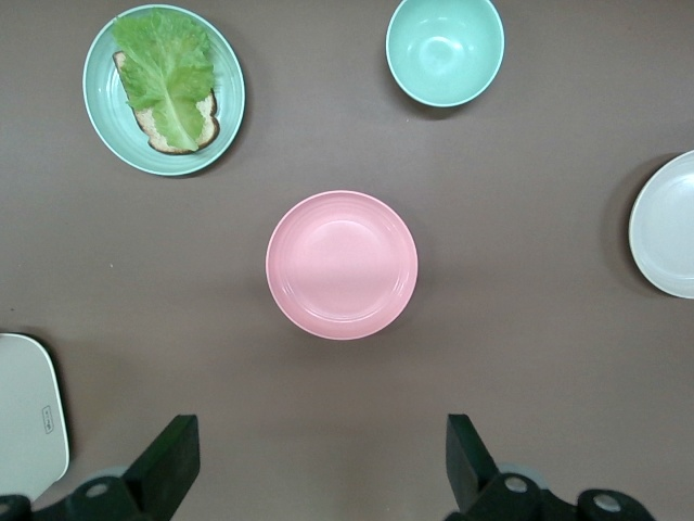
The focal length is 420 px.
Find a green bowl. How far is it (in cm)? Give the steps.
Location: (445, 43)
Edge pixels: (386, 53), (502, 53)
Apparent size = 502 - 386 = 116 px
Real size ~ 13.3 cm
Depth = focal length * real size / apparent size = 420 * 13.3 / 116 = 48.2 cm
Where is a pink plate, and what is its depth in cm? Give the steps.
Location: (341, 263)
Edge pixels: (266, 265), (416, 265)
Apparent size = 416 - 266 = 150 px
Real size ~ 19.8 cm
Depth = focal length * real size / apparent size = 420 * 19.8 / 150 = 55.4 cm
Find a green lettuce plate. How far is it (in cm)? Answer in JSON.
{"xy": [112, 116], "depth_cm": 53.1}
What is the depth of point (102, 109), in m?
0.527
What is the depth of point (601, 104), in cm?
53.4
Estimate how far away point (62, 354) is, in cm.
60.1
